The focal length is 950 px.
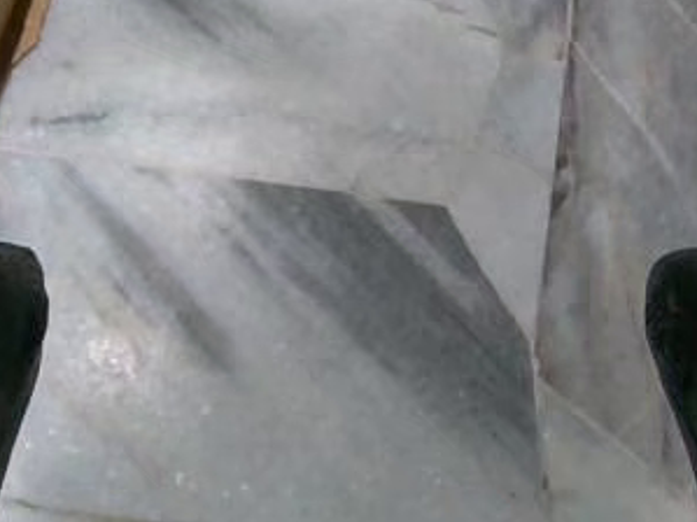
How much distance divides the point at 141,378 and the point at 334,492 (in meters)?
0.18

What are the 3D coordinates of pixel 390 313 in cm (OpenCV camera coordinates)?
(3.6, 4.6, 84.2)

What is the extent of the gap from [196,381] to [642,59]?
0.58 metres

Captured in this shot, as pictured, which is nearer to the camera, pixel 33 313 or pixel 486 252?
pixel 33 313

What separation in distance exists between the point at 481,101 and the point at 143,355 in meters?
0.42

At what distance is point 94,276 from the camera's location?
2.643 ft

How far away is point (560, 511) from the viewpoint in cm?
79.9

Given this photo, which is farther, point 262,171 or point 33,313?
point 262,171

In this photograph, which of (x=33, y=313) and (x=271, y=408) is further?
(x=271, y=408)

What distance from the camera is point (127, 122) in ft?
2.85

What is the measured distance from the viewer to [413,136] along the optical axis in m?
0.92

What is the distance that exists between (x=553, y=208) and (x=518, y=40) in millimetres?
194

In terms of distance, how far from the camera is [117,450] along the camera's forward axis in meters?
0.75

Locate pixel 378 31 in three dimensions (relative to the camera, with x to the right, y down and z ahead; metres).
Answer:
(0.031, -0.236, 0.960)

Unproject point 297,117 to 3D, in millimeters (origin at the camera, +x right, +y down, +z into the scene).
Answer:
(-50, -139, 903)

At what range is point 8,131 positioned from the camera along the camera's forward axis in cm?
84.4

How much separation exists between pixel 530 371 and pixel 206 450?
0.957ft

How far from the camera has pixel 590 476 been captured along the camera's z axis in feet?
2.68

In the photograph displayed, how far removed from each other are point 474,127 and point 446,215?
4.12 inches

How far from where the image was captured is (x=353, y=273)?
850 mm

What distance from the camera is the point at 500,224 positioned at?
35.27 inches
